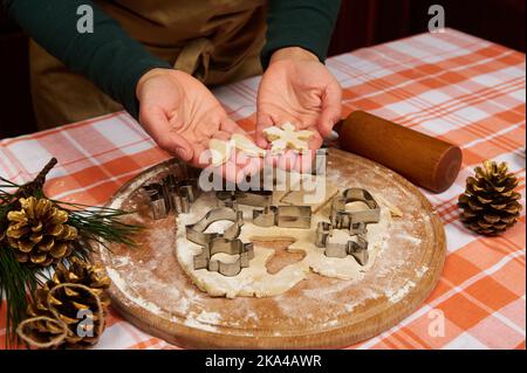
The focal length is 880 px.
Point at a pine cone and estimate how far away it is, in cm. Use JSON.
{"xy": [72, 304], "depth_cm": 79.3}
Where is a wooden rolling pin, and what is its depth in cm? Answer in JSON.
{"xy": [401, 150], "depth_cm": 104.7}
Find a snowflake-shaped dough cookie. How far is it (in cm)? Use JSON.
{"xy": [287, 138], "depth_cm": 101.5}
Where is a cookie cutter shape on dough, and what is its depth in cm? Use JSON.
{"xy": [226, 249], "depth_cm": 89.6}
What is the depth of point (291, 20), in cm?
116.1
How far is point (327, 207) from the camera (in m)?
0.97
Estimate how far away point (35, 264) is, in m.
0.87
